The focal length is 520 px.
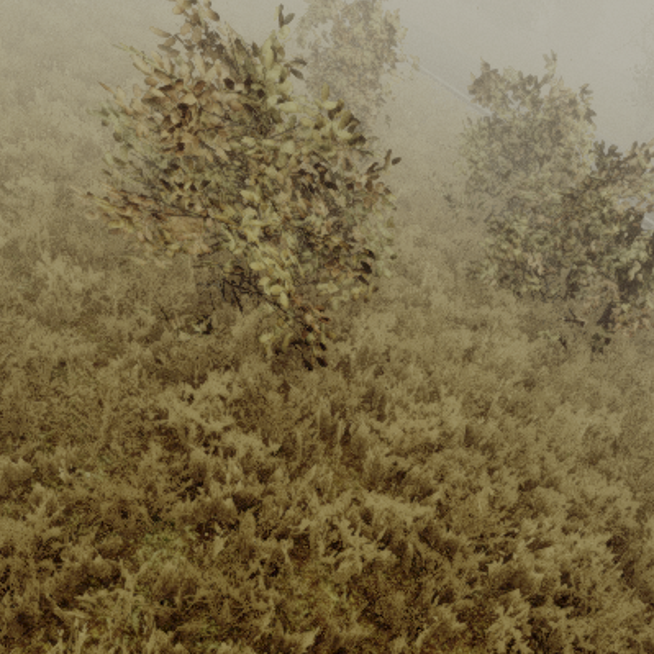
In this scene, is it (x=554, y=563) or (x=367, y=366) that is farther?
(x=367, y=366)

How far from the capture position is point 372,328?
596cm

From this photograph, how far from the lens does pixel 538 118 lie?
25.9ft

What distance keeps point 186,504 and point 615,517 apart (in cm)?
411

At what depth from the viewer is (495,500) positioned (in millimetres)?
4715

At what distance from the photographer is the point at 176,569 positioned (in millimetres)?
3747

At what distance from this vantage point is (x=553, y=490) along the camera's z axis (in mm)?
4706

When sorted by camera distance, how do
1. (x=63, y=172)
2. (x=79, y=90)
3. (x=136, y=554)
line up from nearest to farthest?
1. (x=136, y=554)
2. (x=63, y=172)
3. (x=79, y=90)

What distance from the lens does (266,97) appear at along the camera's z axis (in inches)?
161

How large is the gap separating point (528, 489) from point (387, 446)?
160 centimetres

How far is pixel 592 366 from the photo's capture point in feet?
21.5

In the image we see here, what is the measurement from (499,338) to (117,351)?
432 cm

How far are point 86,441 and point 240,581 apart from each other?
1.70 m

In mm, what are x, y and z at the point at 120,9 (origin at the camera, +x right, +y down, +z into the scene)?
(-4309, -6752, 12922)

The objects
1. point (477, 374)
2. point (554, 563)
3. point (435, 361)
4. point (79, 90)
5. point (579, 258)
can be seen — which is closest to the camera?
point (554, 563)

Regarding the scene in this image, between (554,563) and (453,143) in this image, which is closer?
(554,563)

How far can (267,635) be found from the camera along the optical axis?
11.1 feet

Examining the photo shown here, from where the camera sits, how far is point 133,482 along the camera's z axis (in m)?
3.71

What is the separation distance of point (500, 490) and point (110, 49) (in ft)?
35.1

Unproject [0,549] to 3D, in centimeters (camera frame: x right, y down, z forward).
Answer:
(-200, 141, 340)

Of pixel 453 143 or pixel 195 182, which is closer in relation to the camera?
pixel 195 182

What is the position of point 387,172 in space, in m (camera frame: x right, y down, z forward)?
(0.58, -1.34, 4.83)
